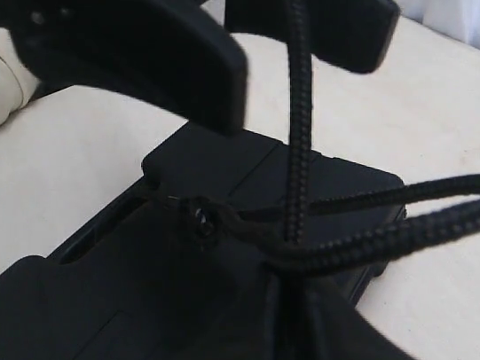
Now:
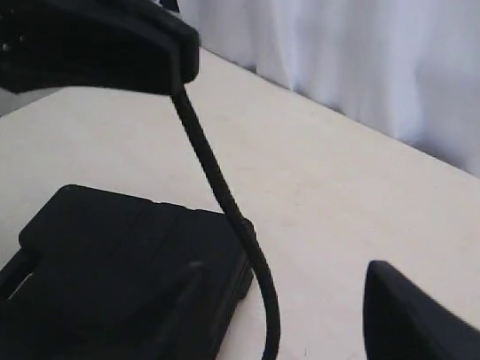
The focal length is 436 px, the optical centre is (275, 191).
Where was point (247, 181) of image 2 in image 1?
[399, 140]
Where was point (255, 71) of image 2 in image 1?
[420, 21]
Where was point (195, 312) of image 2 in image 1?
on the gripper
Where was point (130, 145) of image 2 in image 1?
[270, 91]
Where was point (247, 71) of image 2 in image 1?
[411, 21]
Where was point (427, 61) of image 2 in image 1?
out of view
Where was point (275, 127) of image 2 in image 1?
[441, 83]
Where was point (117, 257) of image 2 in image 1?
[238, 196]
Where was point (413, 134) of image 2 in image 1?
out of view
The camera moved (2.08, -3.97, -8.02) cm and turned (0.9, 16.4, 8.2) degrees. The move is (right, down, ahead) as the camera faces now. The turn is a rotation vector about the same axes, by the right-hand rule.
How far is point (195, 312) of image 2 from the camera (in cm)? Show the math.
In image 1: it moves with the camera, so can't triangulate
Depth by eye ≈ 10.0 cm
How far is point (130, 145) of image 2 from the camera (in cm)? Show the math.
In image 1: (270, 91)
Lens distortion: small
With the camera's turn undone = (270, 91) rotated by (-0.9, -16.4, -8.2) degrees = (127, 104)
Shift in y = 104 - 145 = -41 px
Pixels from centre = 104 - 191 = -87 px
Depth = (focal length · move down - pixels from centre · move ahead) / shift = (436 · (-3.97) - (-87) · (-8.02)) / (-41) = (-1730.92 - 697.74) / (-41) = -2428.66 / (-41) = 59.2 cm
